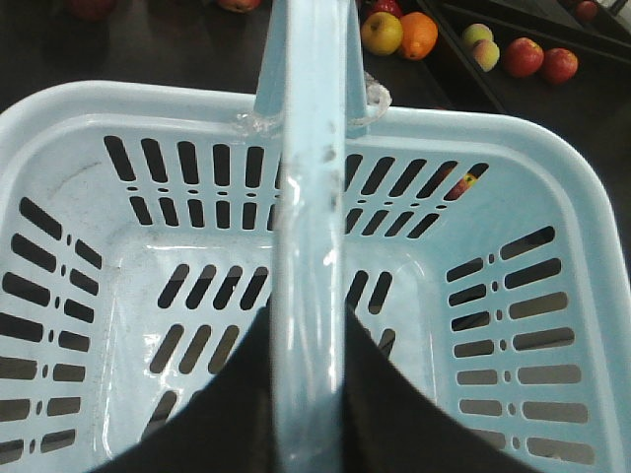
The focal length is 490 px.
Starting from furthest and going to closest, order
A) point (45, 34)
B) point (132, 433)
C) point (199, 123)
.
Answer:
point (45, 34) > point (132, 433) > point (199, 123)

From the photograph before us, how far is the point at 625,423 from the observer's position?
193 millimetres

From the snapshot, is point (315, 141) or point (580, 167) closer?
point (315, 141)

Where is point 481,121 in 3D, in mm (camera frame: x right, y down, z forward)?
(83, -45, 228)

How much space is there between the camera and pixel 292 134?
10.6 cm

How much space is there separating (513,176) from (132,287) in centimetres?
22.9

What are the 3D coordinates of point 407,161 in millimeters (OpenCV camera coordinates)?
(53, -29, 247)

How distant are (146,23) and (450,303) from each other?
0.71 metres

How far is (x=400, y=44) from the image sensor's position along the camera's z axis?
3.478 ft

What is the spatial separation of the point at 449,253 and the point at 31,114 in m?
0.24

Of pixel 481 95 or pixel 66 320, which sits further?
pixel 481 95

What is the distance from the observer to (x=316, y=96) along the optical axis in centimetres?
10.8

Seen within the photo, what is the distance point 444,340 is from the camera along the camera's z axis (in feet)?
1.03

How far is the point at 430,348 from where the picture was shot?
1.055 feet

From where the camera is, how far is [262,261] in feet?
1.09

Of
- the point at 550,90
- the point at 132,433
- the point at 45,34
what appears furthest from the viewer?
the point at 550,90

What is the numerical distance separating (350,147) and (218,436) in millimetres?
183

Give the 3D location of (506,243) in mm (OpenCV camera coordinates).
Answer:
(114, 14, 275)

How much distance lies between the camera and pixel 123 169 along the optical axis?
10.22 inches

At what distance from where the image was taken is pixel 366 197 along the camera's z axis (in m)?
0.29

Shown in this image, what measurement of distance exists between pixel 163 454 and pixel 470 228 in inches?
10.11

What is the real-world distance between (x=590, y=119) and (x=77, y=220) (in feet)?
4.67

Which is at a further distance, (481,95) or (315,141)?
(481,95)
